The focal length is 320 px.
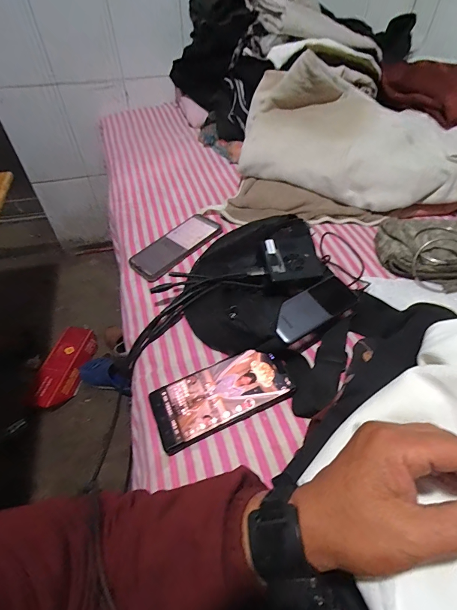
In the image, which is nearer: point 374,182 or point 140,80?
point 374,182

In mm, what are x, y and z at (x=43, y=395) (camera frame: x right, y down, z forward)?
(-547, 267, 956)

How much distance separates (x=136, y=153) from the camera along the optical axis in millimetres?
825

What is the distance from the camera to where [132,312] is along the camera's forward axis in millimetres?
500

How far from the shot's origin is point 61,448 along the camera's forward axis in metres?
0.889

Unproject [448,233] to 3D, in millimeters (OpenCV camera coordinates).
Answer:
(344, -111, 506)

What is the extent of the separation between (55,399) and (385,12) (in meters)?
1.565

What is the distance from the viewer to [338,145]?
62.1 centimetres

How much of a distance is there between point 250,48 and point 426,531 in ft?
2.799

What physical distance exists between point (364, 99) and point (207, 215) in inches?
16.48

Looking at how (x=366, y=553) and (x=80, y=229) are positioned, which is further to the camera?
(x=80, y=229)

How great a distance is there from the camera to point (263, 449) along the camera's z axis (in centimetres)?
34.9

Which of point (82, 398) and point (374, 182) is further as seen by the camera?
point (82, 398)

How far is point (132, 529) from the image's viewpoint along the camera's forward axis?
261 mm

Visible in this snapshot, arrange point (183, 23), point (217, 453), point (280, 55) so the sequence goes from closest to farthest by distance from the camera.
point (217, 453) < point (280, 55) < point (183, 23)

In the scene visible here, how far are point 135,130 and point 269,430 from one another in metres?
0.896

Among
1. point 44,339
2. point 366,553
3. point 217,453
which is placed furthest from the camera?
point 44,339

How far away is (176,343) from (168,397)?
8.0cm

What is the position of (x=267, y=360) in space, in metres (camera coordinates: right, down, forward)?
(0.048, 0.069, 0.400)

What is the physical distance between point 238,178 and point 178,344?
0.422 metres

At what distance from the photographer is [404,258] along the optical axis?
50.5 centimetres

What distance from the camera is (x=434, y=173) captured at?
575 millimetres

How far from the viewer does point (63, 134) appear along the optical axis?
101.4 centimetres
